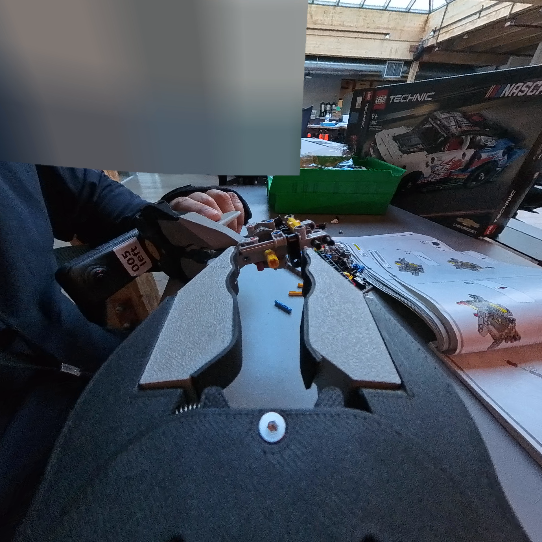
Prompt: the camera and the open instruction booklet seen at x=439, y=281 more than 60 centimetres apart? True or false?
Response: False.

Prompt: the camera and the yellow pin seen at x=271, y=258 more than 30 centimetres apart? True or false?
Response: False.

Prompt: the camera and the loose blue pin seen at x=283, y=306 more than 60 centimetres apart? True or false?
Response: False.

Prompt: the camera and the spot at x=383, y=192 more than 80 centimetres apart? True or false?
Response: False.

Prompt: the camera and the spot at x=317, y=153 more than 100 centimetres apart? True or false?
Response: False.

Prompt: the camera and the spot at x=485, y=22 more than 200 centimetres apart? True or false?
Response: True.

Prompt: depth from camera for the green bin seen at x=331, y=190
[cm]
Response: 50.6

